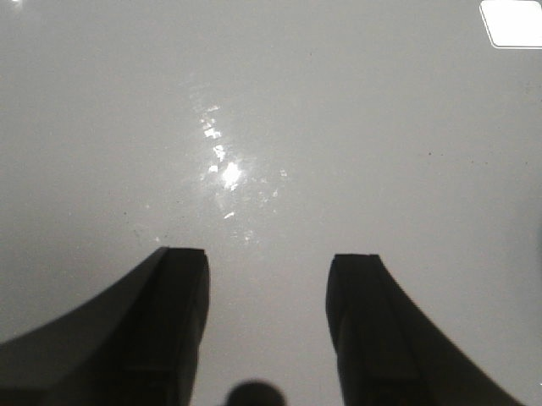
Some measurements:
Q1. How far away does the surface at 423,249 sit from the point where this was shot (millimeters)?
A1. 291 millimetres from the camera.

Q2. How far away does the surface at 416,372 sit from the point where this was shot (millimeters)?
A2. 73 millimetres from the camera.

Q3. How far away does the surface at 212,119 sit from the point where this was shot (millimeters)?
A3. 341 millimetres from the camera.

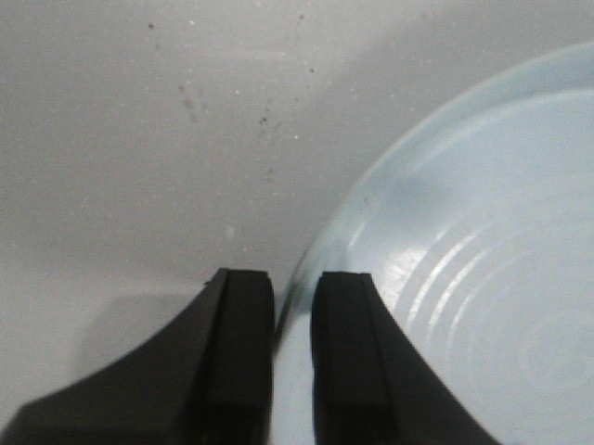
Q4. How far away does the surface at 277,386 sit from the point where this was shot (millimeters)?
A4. 130 millimetres from the camera.

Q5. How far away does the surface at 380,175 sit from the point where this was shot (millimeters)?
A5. 126 millimetres from the camera.

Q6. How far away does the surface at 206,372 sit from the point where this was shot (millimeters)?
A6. 77 millimetres from the camera.

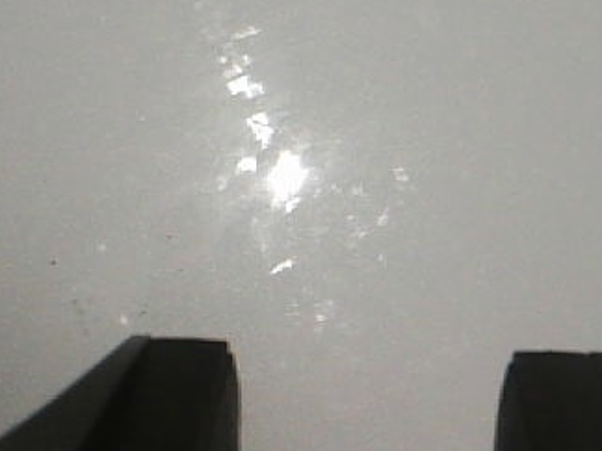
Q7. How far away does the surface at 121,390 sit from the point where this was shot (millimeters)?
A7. 106 millimetres from the camera.

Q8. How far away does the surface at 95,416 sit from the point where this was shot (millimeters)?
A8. 97 millimetres from the camera.

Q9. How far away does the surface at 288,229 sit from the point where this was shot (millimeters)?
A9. 309 millimetres from the camera.

